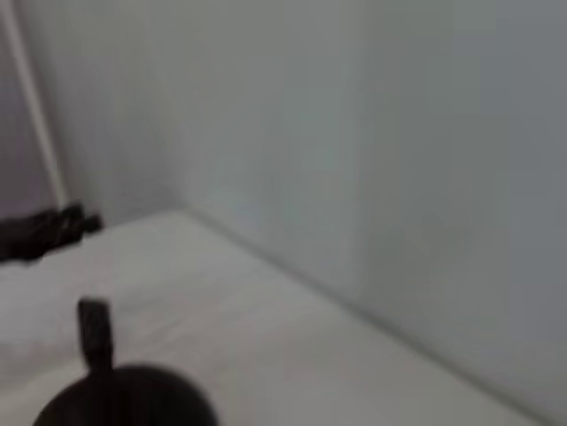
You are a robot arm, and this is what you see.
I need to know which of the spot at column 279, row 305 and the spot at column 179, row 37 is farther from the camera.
spot at column 179, row 37
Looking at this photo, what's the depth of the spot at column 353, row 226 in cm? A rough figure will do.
55
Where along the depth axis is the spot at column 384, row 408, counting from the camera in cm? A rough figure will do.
43
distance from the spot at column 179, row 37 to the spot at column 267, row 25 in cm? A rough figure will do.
19
